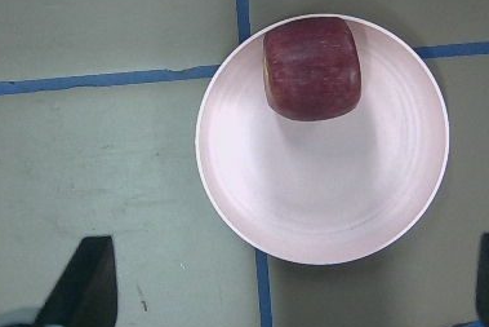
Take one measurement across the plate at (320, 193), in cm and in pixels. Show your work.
True size ≈ 19.8 cm
Opposite edges: (195, 139), (448, 139)
Apparent size = 448 - 195 = 253 px
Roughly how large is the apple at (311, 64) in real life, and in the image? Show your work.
True size ≈ 7.2 cm
Opposite edges: (310, 18), (314, 120)
Apparent size = √((314 - 310)² + (120 - 18)²) = 102 px
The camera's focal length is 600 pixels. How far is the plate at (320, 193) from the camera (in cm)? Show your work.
Depth = focal length · true size / apparent size = 600 · 19.8 / 253 = 47.0 cm
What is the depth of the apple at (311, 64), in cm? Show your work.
Depth = focal length · true size / apparent size = 600 · 7.2 / 102 = 42.4 cm
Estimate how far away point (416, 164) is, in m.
0.488
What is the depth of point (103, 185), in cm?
49.8
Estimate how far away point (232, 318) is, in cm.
51.5
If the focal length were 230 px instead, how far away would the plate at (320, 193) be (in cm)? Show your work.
Depth = focal length · true size / apparent size = 230 · 19.8 / 253 = 18.0 cm
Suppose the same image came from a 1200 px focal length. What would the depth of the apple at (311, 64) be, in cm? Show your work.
Depth = focal length · true size / apparent size = 1200 · 7.2 / 102 = 84.7 cm
